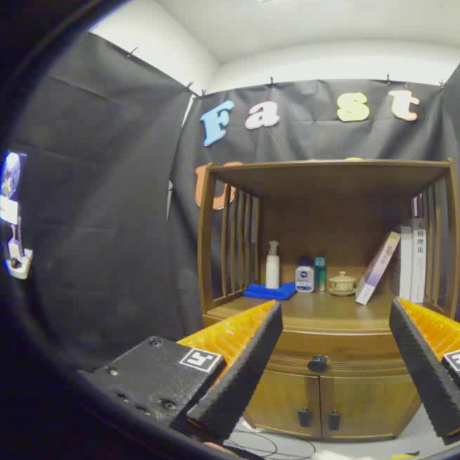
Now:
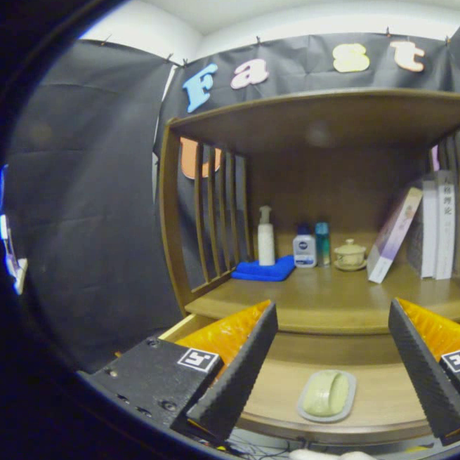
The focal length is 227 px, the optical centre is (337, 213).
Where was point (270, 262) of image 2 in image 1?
[275, 286]
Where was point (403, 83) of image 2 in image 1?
[397, 133]
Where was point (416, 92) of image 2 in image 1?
[393, 163]
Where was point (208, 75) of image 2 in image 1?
[224, 111]
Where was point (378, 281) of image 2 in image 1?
[363, 303]
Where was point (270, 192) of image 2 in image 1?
[278, 229]
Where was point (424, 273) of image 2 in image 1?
[402, 298]
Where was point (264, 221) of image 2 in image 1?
[272, 253]
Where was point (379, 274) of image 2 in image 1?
[364, 297]
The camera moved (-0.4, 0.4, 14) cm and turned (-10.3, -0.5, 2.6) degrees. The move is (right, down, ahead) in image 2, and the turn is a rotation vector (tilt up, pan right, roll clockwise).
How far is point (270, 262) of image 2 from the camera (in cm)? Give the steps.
Match in image 1: (275, 286)
Lens distortion: too large to triangulate
Depth by eye ~ 58.3 cm
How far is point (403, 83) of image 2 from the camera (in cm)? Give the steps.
Match in image 1: (397, 133)
Lens distortion: too large to triangulate
Depth by eye ~ 85.1 cm
